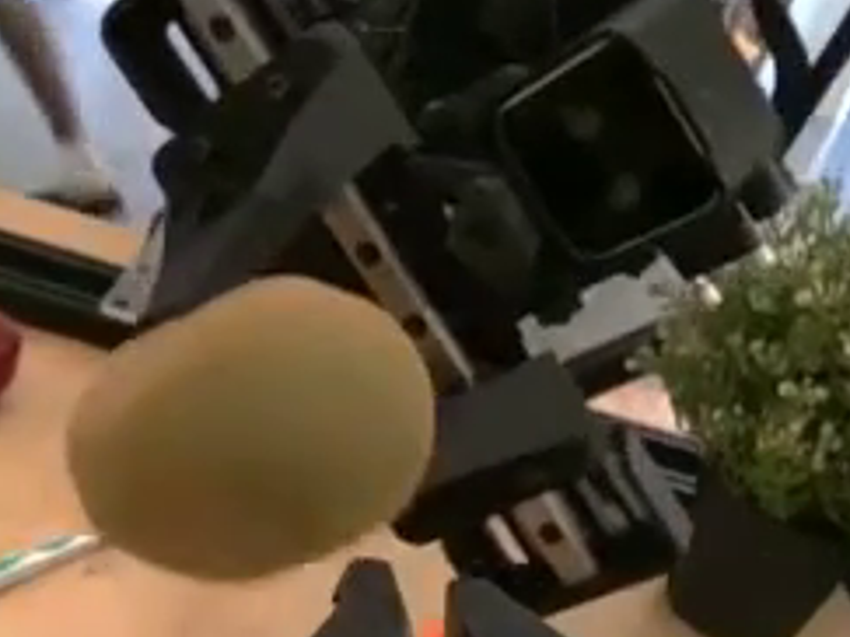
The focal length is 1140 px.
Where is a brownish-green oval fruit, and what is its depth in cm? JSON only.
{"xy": [253, 421], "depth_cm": 17.1}
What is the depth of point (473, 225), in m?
0.255
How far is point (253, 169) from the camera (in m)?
0.246
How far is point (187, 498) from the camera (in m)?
0.179
